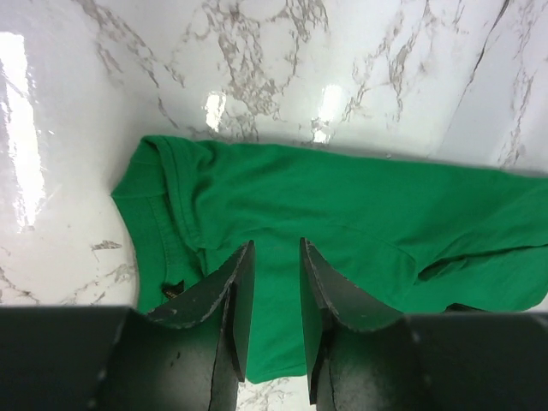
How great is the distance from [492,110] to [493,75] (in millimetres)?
31

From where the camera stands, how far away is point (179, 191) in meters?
0.178

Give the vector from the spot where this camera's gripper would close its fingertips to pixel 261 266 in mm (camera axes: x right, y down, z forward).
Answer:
(-10, 23, 86)

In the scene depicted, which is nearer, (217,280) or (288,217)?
(217,280)

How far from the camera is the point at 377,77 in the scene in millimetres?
208

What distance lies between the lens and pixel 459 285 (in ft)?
1.251

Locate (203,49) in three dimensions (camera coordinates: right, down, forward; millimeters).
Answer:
(-36, -75, 159)

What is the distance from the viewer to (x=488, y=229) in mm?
346

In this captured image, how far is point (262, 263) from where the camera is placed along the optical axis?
23.5 centimetres

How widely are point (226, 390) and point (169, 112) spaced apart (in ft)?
0.437

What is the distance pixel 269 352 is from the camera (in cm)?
28.5

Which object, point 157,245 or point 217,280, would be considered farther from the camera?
point 157,245

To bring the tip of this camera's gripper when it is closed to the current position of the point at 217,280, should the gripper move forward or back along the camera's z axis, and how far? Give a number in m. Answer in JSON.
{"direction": "back", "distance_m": 0.051}

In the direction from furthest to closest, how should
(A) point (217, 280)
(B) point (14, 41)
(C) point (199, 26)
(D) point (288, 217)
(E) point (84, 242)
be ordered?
(D) point (288, 217), (E) point (84, 242), (C) point (199, 26), (B) point (14, 41), (A) point (217, 280)

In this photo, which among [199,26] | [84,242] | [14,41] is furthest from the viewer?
[84,242]

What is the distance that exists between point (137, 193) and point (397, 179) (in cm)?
17.9

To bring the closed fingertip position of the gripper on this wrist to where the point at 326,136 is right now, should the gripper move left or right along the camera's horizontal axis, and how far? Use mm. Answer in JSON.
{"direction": "right", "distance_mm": 32}

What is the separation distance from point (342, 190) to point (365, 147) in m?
0.034

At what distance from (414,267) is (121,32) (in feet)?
0.943

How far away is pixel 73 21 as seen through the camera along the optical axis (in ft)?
0.439

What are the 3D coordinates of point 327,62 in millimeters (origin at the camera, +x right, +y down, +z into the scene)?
(28, -82, 189)

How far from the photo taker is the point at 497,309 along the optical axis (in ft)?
1.526

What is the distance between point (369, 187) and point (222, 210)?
0.351 ft

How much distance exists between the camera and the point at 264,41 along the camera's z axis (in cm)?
16.9

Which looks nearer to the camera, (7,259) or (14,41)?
(14,41)

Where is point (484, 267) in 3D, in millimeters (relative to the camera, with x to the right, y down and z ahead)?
(236, 69, 382)

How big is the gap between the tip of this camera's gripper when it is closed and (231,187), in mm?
59
